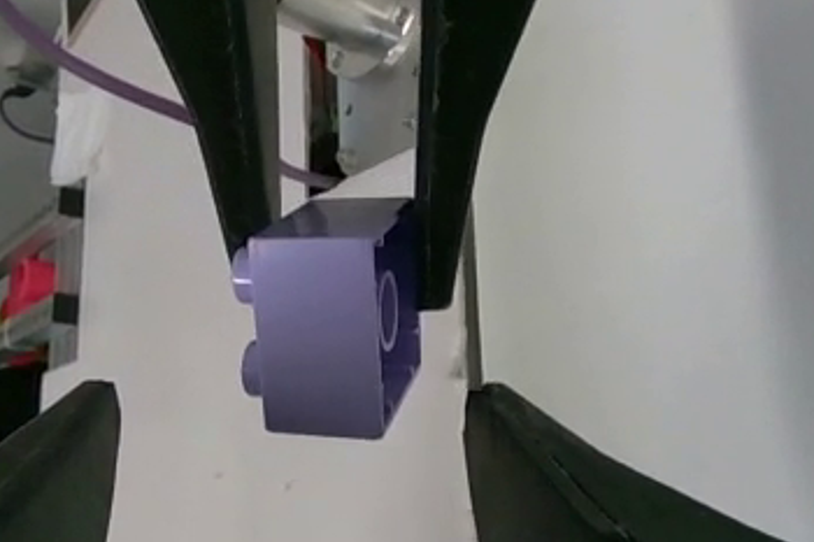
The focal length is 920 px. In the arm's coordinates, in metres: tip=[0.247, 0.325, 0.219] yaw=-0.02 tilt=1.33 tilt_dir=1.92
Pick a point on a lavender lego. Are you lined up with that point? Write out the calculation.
Lavender lego: at (324, 275)
Going straight down, the gripper lands at: (290, 402)
Offset right in the picture ≈ 0.020 m
Offset up in the picture ≈ 0.015 m
Picture right, in the arm's axes = (cos(yaw), sin(yaw)) = (cos(-0.02), sin(-0.02)) = (1.000, -0.020)
Picture up, in the arm's axes = (-sin(yaw), cos(yaw)) = (0.020, 1.000)
Move = offset right * picture right + offset up * picture up = 0.020 * (1.000, -0.020) + 0.015 * (0.020, 1.000) = (0.020, 0.015) m
Target = tip + move = (0.247, 0.325) + (0.020, 0.015) = (0.267, 0.340) m
Distance to move = sqrt(0.020^2 + 0.015^2) = 0.025 m
Lined up (within 0.02 m)? 0.025 >= 0.02, so no
